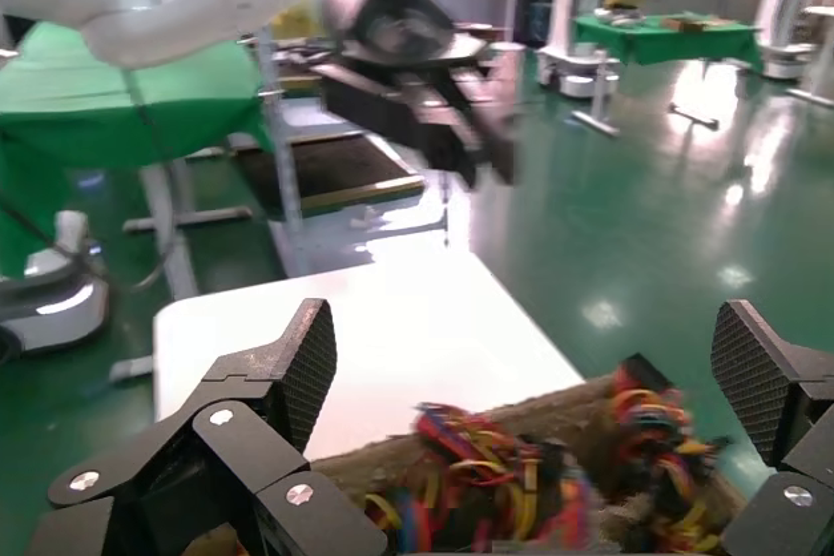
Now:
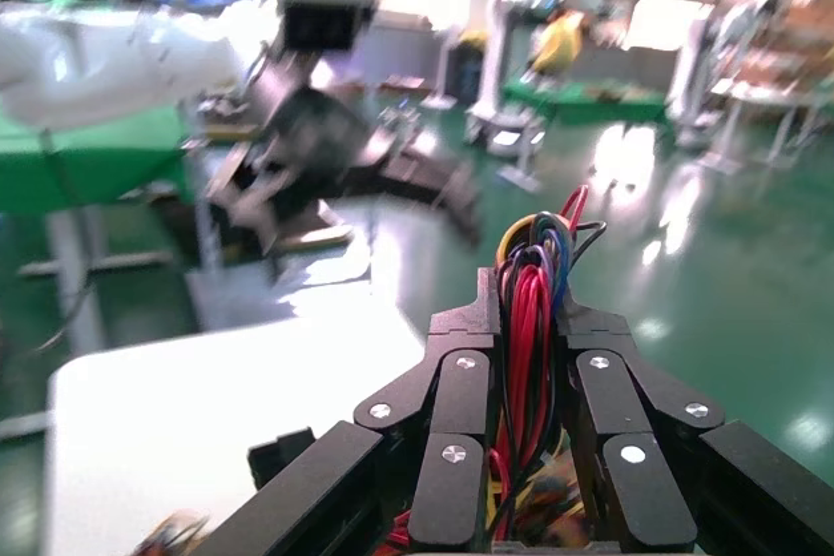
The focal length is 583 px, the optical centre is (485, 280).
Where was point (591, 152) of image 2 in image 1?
[669, 90]
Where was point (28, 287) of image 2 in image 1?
[130, 242]
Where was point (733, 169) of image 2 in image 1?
[829, 101]
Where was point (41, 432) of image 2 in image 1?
[150, 374]
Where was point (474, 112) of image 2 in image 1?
[545, 52]
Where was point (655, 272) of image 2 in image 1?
[739, 215]
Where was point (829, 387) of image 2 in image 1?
out of view
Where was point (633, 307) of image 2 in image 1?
[714, 254]
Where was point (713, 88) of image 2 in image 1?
[809, 8]
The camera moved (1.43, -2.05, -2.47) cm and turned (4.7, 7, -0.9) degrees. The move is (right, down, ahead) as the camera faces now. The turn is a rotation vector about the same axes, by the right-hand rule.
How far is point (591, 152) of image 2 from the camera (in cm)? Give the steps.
Same point in image 1: (669, 90)
Lens distortion: small
Corrected for the turn = (669, 90) rotated by (-4.7, -7, 0.9) degrees = (592, 149)
Shift in y = 149 - 152 = -3 px, too small to triangulate
Depth by eye ≈ 432.0 cm
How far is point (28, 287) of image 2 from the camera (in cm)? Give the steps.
Same point in image 1: (130, 242)
Lens distortion: small
Corrected for the turn = (130, 242) rotated by (-4.7, -7, 0.9) degrees = (25, 282)
Shift in y = 282 - 287 = -5 px, too small to triangulate
Depth by eye ≈ 223.7 cm
